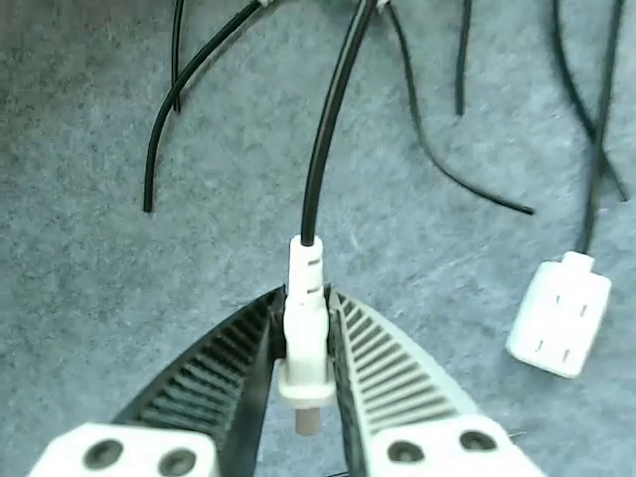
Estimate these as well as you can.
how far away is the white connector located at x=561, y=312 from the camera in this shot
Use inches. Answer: Estimated at 8.2 inches.
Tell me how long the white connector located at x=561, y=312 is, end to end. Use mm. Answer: I make the white connector located at x=561, y=312 about 57 millimetres.
